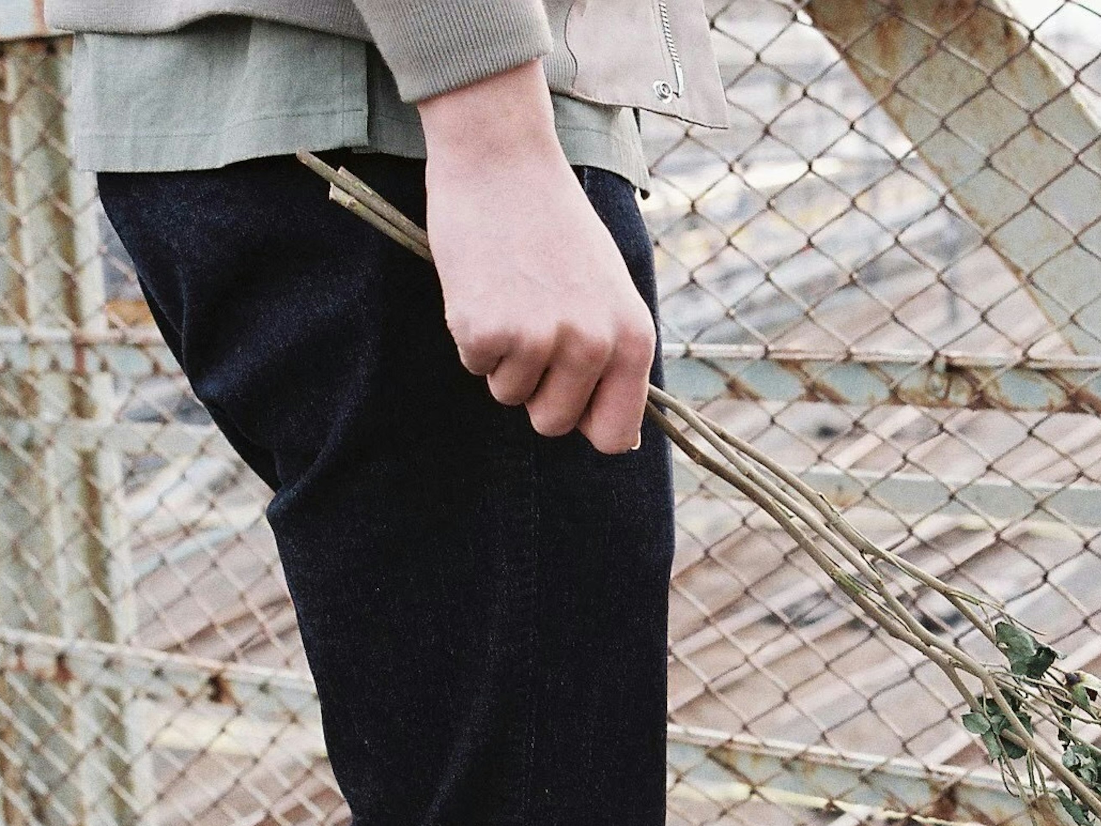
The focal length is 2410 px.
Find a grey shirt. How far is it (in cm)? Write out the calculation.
Position in the image: (272, 100)
Edges: (72, 85), (634, 129)
Size in the image = √((634 - 72)² + (129 - 85)²) = 564 px
Real size ≈ 25.2 cm
Depth = focal length × real size / size in the image = 2410 × 25.2 / 564 = 107.7 cm
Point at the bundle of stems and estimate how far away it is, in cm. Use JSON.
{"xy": [1015, 722], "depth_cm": 112.9}
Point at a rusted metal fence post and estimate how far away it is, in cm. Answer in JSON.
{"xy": [28, 480], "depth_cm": 215.6}
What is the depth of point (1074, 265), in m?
1.64
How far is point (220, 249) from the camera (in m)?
1.08
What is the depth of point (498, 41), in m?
0.99
